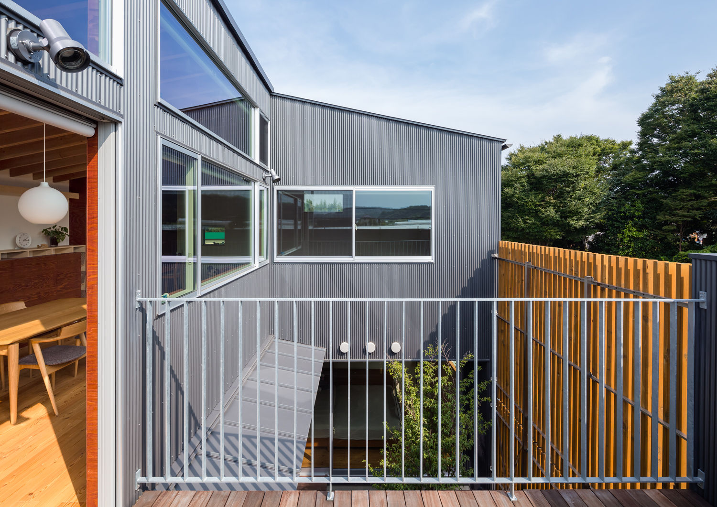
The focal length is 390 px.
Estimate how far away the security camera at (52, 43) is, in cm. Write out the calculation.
Endpoints: (6, 35), (89, 55)
Real span ≈ 30.6 cm
Span in pixels = sqrt((89 - 6)^2 + (55 - 35)^2) = 85 px
Distance from the camera = focal length * real span / span in pixels = 390 * 30.6 / 85 = 140.4 cm
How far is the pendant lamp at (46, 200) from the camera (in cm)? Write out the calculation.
Endpoints: (17, 203), (68, 203)
Real span ≈ 28.8 cm
Span in pixels = 68 - 17 = 51 px
Distance from the camera = focal length * real span / span in pixels = 390 * 28.8 / 51 = 220.2 cm
